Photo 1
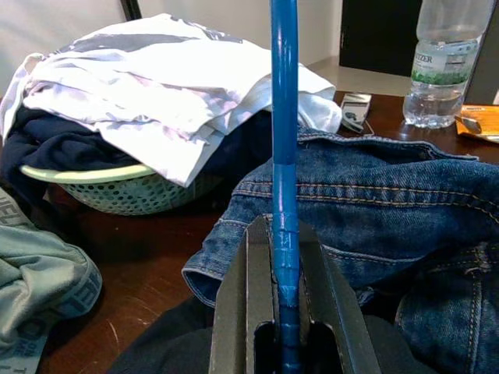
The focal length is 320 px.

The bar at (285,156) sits 0.077 m from the camera.
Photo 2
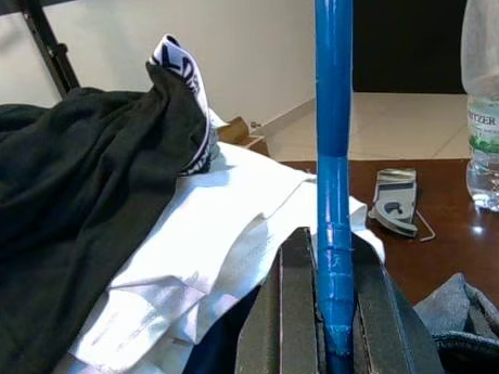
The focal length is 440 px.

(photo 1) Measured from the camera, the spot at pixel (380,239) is 0.175 m away.
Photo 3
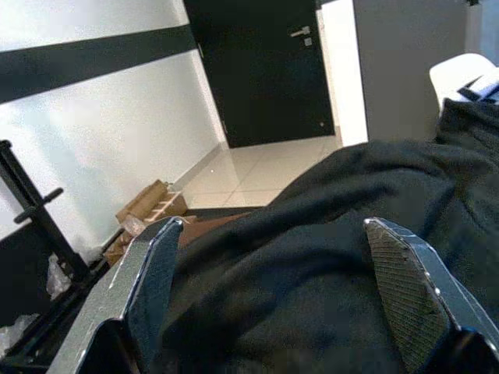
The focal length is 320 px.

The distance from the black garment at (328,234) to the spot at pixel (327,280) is 0.016 m.
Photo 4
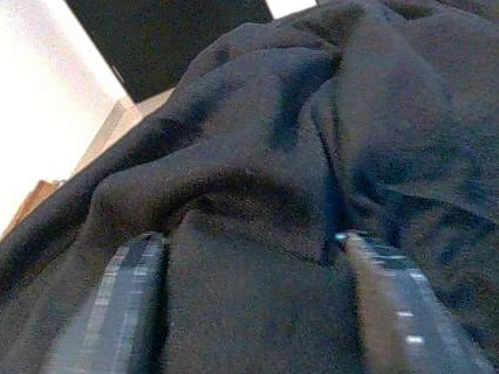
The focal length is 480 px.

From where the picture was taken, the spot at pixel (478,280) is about 0.094 m away.
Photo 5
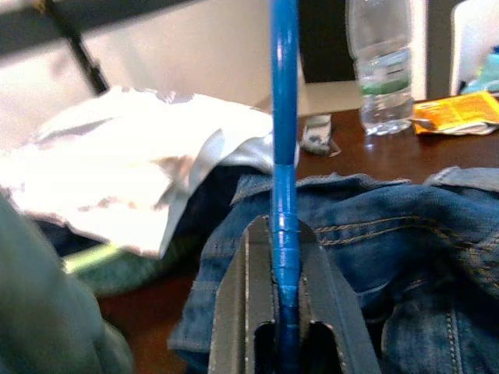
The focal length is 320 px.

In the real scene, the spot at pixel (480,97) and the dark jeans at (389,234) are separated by 0.464 m, point to point.
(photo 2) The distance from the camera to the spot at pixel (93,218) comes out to 0.246 m.
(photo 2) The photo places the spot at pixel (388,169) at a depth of 0.511 m.
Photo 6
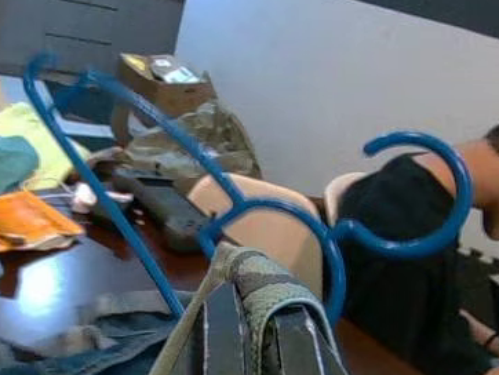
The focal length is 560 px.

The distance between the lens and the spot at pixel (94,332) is 0.446 m.
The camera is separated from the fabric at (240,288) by 0.101 m.
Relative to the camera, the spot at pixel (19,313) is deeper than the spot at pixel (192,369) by 0.390 m.
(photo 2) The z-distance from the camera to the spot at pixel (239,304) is 0.244 m.
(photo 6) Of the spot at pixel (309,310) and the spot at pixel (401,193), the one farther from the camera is the spot at pixel (401,193).
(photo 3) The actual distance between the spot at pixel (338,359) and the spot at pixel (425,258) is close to 0.040 m.
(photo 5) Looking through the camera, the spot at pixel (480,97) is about 0.494 m away.
